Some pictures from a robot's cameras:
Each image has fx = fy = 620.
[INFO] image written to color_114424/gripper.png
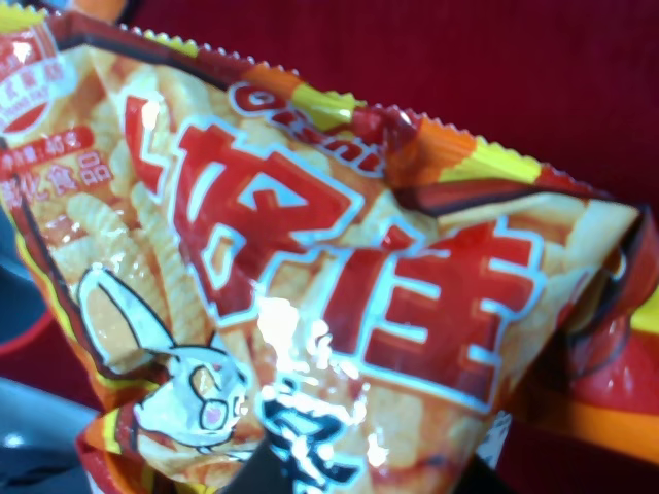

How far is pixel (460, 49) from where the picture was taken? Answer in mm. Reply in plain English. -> Pixel (460, 49) is at a depth of 243 millimeters.
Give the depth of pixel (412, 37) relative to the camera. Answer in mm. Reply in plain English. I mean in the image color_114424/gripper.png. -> The picture puts pixel (412, 37) at a depth of 247 millimeters.
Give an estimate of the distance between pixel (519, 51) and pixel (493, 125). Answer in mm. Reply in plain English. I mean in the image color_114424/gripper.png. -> The Euclidean distance from pixel (519, 51) to pixel (493, 125) measures 28 millimeters.
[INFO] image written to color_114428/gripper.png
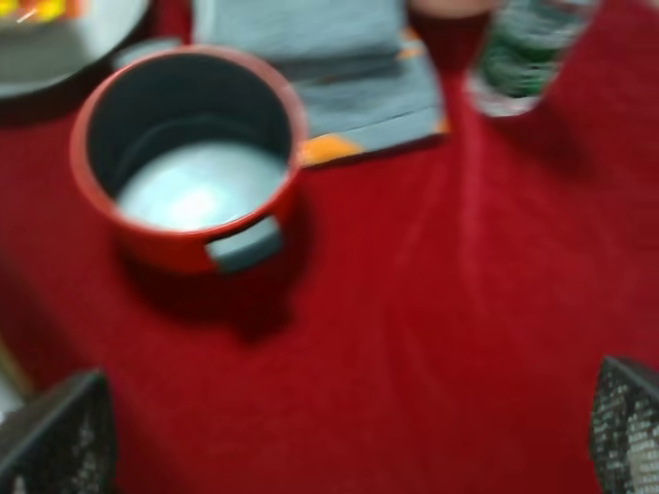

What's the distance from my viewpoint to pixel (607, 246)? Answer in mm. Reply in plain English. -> Pixel (607, 246) is at a depth of 483 millimeters.
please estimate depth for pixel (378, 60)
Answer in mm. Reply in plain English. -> The z-distance from the camera to pixel (378, 60) is 494 millimeters.
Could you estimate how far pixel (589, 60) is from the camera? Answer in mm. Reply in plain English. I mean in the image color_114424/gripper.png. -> Pixel (589, 60) sits 231 millimeters from the camera.
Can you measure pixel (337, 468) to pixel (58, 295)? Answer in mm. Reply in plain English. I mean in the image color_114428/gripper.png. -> Going straight from pixel (337, 468) to pixel (58, 295) covers 218 millimeters.
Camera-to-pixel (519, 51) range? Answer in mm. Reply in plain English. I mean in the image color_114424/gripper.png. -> The camera is separated from pixel (519, 51) by 237 millimeters.
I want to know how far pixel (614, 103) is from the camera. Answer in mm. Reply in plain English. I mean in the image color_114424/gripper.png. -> Pixel (614, 103) has a depth from the camera of 233 millimeters.
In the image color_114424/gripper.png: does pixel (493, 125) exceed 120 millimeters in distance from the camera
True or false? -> True.
